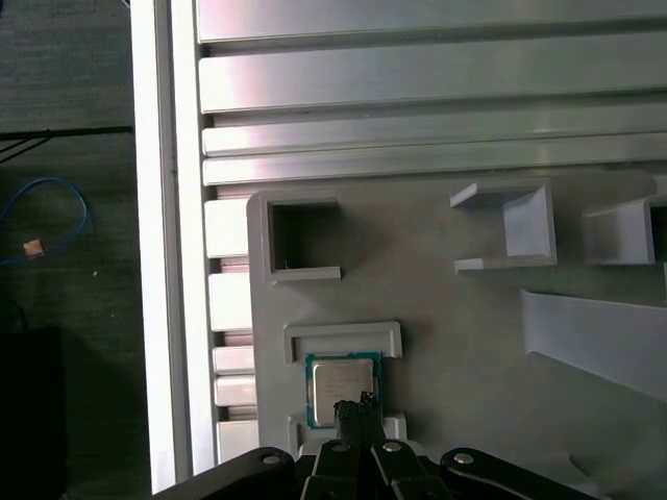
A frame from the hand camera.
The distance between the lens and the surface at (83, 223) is 109.1cm.
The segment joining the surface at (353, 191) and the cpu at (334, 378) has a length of 9.6cm.
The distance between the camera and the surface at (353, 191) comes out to 21.9cm.
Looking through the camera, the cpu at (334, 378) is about 20.1cm away.
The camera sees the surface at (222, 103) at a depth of 22.7cm.
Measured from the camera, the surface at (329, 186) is 22.4cm away.
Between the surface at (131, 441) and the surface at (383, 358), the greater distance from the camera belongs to the surface at (131, 441).
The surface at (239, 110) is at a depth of 22.7cm.
